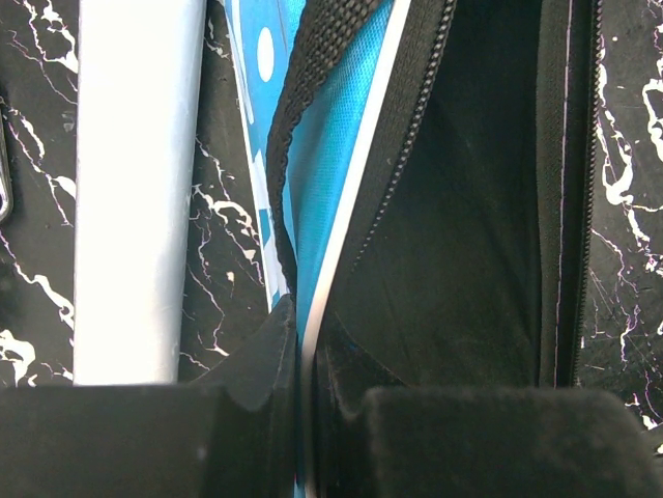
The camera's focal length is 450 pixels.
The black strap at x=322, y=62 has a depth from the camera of 9.3 cm.
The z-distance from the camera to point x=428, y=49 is 8.7 cm.
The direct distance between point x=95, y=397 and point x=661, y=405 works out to 41.6 cm.
